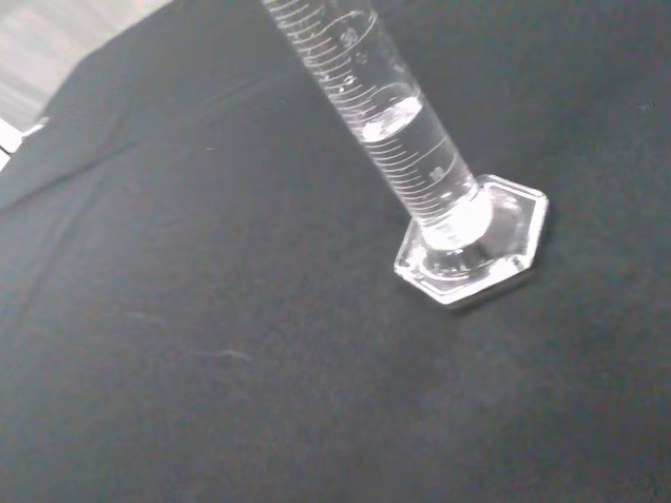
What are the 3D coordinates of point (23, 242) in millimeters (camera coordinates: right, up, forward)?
(-261, 8, 546)

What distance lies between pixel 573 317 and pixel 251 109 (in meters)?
0.312

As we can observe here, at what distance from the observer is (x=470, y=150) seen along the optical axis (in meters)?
0.291

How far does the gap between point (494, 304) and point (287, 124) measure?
0.744 feet

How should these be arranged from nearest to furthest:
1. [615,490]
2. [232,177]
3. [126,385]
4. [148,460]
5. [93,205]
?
[615,490], [148,460], [126,385], [232,177], [93,205]

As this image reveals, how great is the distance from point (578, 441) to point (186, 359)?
18.9 cm

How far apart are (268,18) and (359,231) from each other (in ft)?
1.115

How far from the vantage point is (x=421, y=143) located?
0.690 ft

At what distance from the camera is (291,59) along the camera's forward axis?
0.477 metres

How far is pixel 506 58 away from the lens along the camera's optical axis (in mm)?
323

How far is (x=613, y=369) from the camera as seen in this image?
18.8cm

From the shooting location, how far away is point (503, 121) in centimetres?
29.2

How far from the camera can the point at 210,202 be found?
40.1 centimetres

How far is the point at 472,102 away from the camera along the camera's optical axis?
31.5 centimetres

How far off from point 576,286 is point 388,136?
79mm

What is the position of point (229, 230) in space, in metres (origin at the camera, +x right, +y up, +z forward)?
(-0.060, 0.012, 0.366)

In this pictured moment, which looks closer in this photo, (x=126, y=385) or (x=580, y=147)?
(x=580, y=147)

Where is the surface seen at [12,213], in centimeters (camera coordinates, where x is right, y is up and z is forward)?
(-30.4, 3.6, 61.4)

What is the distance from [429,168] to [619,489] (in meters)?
0.110

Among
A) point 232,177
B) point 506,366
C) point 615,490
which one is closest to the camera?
point 615,490

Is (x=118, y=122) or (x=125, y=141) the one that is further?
(x=118, y=122)

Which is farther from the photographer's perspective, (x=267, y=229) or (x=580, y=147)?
(x=267, y=229)

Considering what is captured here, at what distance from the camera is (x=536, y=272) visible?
22.6 cm
